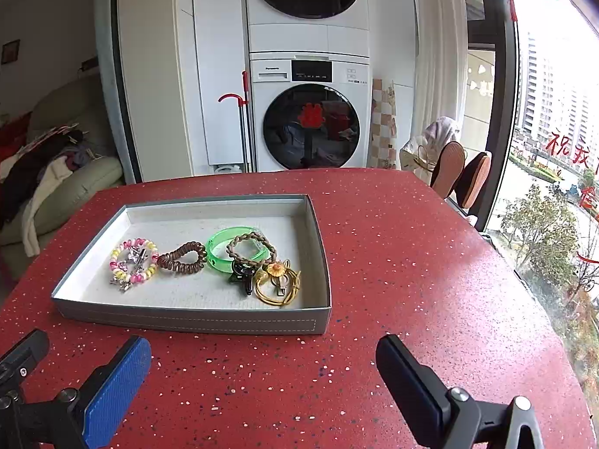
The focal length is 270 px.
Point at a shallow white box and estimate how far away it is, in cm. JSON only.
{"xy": [164, 308], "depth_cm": 21.2}
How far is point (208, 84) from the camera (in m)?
1.116
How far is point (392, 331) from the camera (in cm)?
22.2
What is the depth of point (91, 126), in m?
1.138
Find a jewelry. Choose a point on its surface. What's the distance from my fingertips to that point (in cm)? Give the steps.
Where the fingertips would meet: pixel (264, 335), depth ≈ 12.9 cm
Jewelry: pixel (166, 261), depth ≈ 28.6 cm
Ahead = object depth - fingertip depth = 28.6 - 12.9 = 15.7 cm
Right of the fingertips ≈ -10.8 cm
Down from the fingertips ≈ -3.6 cm
Distance = √(ahead² + right² + down²) = √(15.7² + (-10.8)² + (-3.6)²) = 19.4 cm
